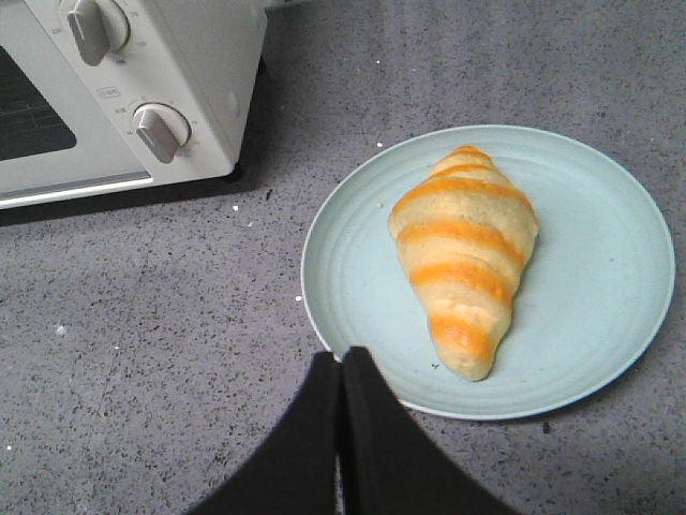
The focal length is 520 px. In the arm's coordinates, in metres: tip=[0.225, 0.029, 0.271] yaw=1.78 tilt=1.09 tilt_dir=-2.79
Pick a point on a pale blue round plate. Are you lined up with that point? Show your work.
Pale blue round plate: pixel (592, 300)
Going straight down, the gripper lands: below the picture
Error right in the picture ≈ 0.093 m
Error up in the picture ≈ 0.107 m
Picture right, in the arm's axes = (cos(yaw), sin(yaw)) = (cos(1.78), sin(1.78)) = (-0.208, 0.978)
Picture up, in the arm's axes = (-sin(yaw), cos(yaw)) = (-0.978, -0.208)
Move = error right × picture right + error up × picture up = 0.093 × (-0.208, 0.978) + 0.107 × (-0.978, -0.208) = (-0.124, 0.069) m
New position = tip + move = (0.225, 0.029) + (-0.124, 0.069) = (0.101, 0.098) m
Distance to move = √((-0.124)² + 0.069²) = 0.142 m
Lined up (within 0.02 m)? 0.142 ≥ 0.02, so no
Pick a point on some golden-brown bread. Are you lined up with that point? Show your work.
Golden-brown bread: pixel (463, 230)
Going straight down, the gripper lands: below the picture
Error right in the picture ≈ 0.035 m
Error up in the picture ≈ 0.136 m
Picture right, in the arm's axes = (cos(yaw), sin(yaw)) = (cos(1.78), sin(1.78)) = (-0.208, 0.978)
Picture up, in the arm's axes = (-sin(yaw), cos(yaw)) = (-0.978, -0.208)
Move = error right × picture right + error up × picture up = 0.035 × (-0.208, 0.978) + 0.136 × (-0.978, -0.208) = (-0.140, 0.006) m
New position = tip + move = (0.225, 0.029) + (-0.140, 0.006) = (0.085, 0.035) m
Distance to move = √((-0.140)² + 0.006²) = 0.140 m
Lined up (within 0.02 m)? 0.140 ≥ 0.02, so no
